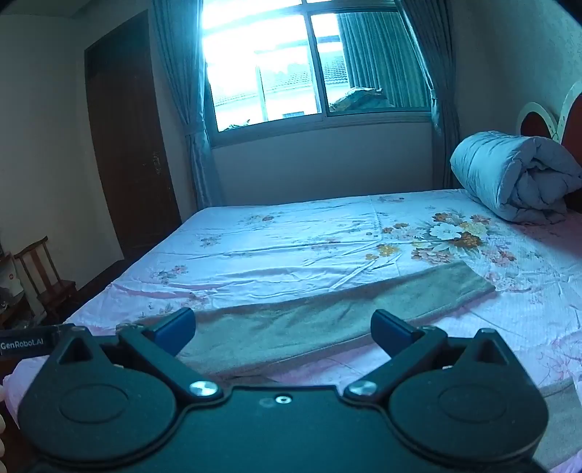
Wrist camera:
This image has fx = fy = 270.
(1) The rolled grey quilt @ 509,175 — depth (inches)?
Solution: Estimated at 26.0in.
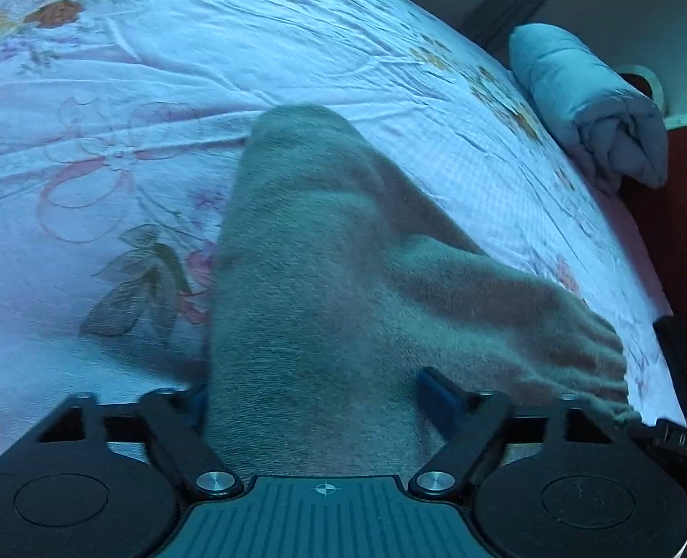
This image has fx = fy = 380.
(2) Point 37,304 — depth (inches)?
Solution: Estimated at 4.2in.
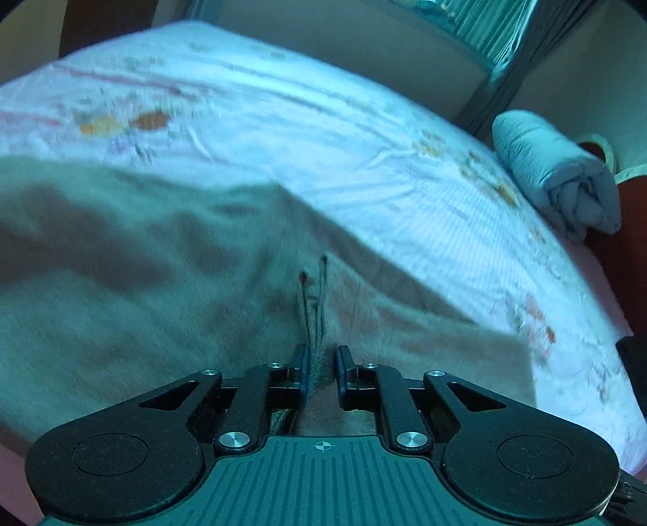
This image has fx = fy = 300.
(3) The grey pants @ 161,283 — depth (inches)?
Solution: Estimated at 6.7in.
